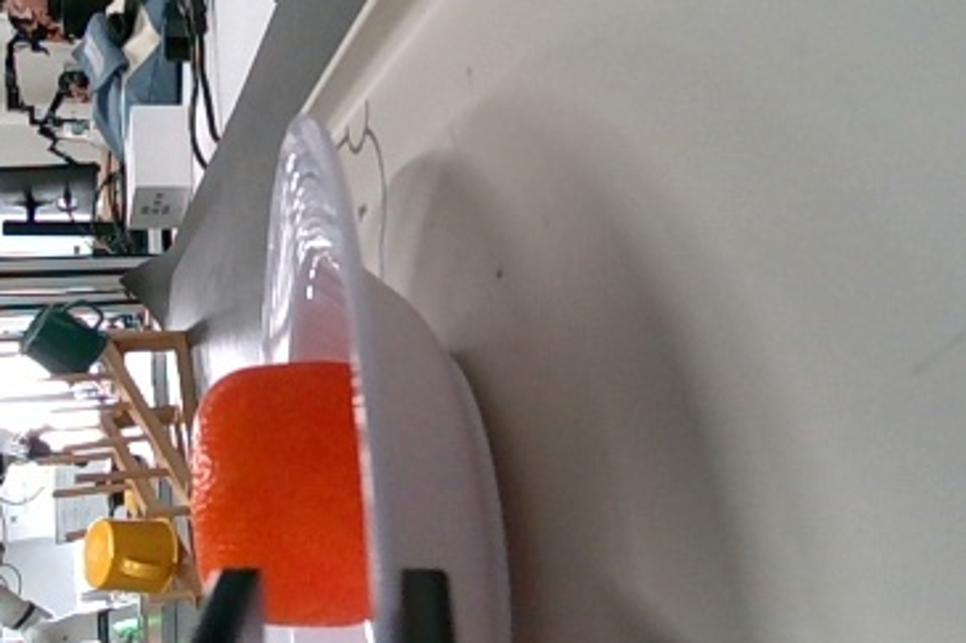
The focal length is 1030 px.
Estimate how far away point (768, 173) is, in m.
0.129
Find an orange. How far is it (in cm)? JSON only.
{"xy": [276, 474], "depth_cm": 23.0}
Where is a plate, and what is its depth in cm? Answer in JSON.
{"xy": [430, 488], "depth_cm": 17.5}
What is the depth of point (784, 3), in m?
0.124
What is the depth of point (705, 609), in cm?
14.3
